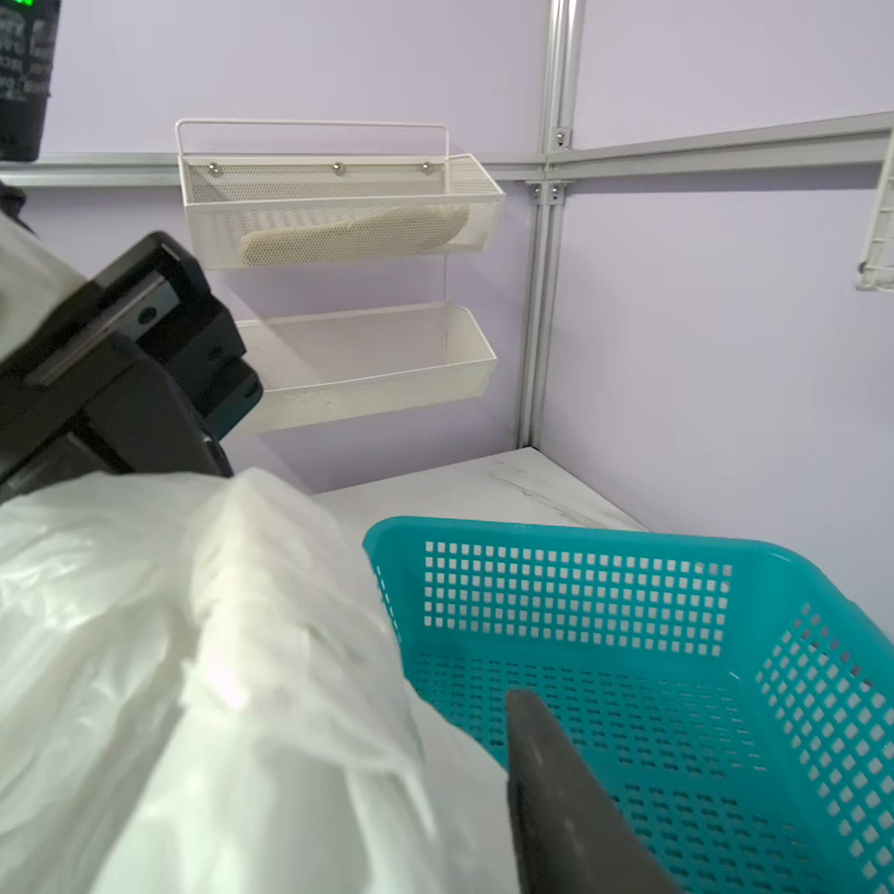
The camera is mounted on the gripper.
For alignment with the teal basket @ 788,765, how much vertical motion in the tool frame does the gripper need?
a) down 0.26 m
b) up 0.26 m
a
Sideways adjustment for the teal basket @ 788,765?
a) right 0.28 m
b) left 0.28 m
a
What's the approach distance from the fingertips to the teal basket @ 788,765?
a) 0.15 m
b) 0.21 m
a
